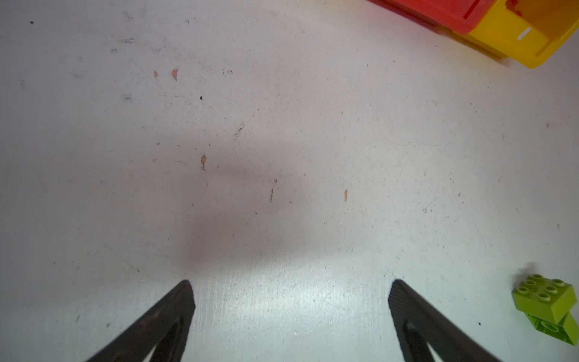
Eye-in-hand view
Prompt: Out of point [404, 123] and point [317, 337], which is closer in?
Response: Point [317, 337] is nearer the lens.

Prompt: Estimate the distance between the camera and point [248, 181].
Response: It's about 0.160 m away.

Prompt: distance between point [325, 281] and point [419, 133]?
Response: They're about 0.173 m apart.

Prompt: Is point [393, 56] in excess of 0.11 m from the lens? Return a boolean.
Response: True

Prompt: Depth check: is point [419, 133] in front of point [325, 281] from the camera's point of view? Return a boolean.
Response: False

